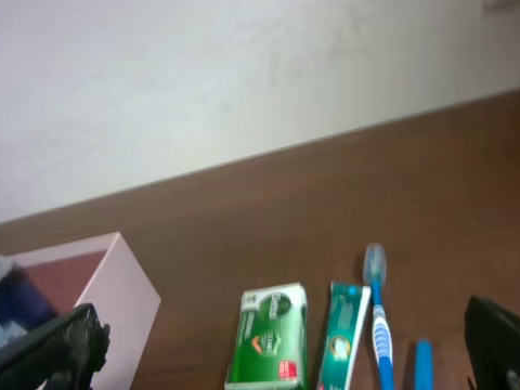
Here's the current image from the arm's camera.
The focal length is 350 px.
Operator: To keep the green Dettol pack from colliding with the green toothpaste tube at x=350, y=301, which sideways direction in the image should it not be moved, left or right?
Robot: right
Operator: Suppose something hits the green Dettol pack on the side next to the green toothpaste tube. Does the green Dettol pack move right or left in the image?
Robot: left
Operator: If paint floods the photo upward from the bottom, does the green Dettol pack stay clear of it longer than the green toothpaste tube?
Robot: no
